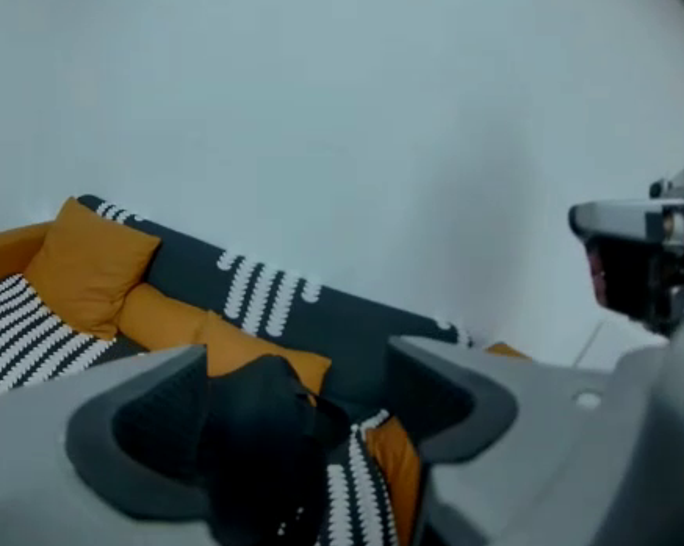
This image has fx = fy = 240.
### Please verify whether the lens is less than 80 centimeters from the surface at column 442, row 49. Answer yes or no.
Yes.

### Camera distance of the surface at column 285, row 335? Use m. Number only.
0.624

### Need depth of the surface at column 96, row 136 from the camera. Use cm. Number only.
47.6

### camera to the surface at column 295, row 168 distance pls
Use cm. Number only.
55.6

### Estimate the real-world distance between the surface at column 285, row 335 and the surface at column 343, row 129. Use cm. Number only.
55.9

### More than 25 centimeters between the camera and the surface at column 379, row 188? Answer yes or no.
Yes.

